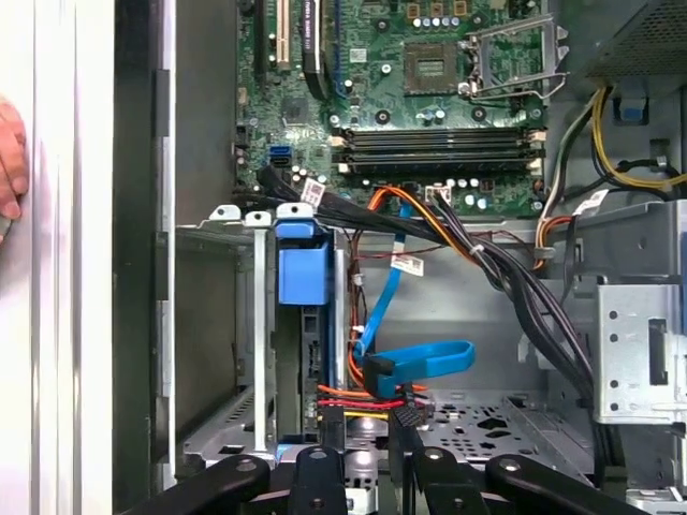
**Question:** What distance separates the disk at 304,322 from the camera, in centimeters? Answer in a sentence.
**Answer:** From the lens, the disk at 304,322 is about 20.7 cm away.

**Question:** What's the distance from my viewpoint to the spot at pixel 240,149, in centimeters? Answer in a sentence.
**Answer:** Relative to the camera, the spot at pixel 240,149 sits at a depth of 34.2 cm.

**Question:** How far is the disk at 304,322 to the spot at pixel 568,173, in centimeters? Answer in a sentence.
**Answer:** The Euclidean distance from the disk at 304,322 to the spot at pixel 568,173 measures 25.6 cm.

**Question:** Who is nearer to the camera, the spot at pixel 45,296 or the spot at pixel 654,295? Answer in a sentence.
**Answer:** Comparing how far the spot at pixel 45,296 and the spot at pixel 654,295 are from the camera, the nearer is the spot at pixel 654,295.

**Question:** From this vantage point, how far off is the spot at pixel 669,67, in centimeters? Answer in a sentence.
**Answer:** The estimated depth of the spot at pixel 669,67 from the camera is 28.5 cm.

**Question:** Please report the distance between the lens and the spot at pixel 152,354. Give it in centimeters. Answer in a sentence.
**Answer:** Along the camera's viewing axis, the spot at pixel 152,354 is 19.3 cm out.

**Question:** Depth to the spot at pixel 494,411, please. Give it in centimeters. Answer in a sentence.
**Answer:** The estimated depth of the spot at pixel 494,411 from the camera is 32.5 cm.

